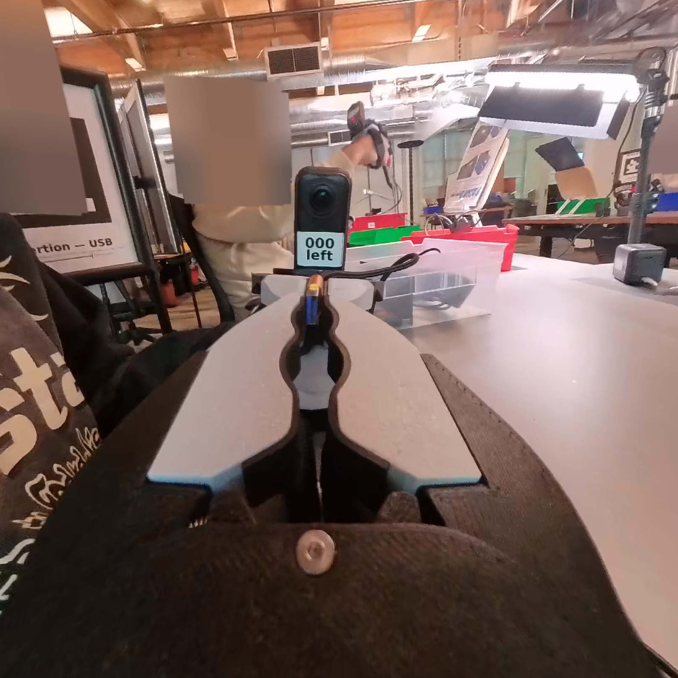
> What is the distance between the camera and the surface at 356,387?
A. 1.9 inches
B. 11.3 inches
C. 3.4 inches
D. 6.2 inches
C.
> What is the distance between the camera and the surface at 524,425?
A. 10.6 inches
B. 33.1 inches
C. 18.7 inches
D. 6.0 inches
A.
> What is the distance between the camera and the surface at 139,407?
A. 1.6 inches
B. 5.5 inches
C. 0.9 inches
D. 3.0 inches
D.
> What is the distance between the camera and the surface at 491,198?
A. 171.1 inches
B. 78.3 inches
A.
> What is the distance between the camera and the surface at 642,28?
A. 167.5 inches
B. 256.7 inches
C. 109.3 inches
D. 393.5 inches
A.
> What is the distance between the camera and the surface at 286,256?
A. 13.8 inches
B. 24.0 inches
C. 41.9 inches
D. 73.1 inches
C.
